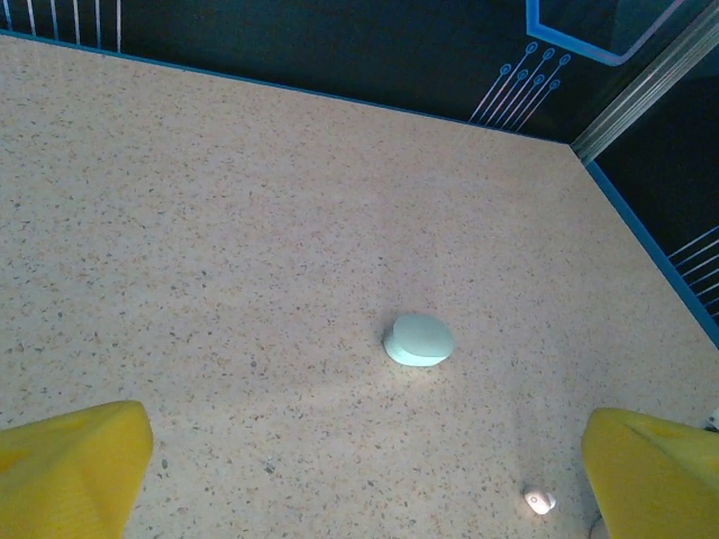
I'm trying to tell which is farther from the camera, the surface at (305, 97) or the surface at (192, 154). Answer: the surface at (305, 97)
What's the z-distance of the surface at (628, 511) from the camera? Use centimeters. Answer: 7.8 centimeters
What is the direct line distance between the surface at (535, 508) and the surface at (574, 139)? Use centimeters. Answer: 70.5 centimeters
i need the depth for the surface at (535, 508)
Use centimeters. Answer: 33.8 centimeters
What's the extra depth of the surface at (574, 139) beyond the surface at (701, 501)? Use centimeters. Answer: 76.4 centimeters
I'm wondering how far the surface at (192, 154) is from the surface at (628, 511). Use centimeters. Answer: 42.1 centimeters
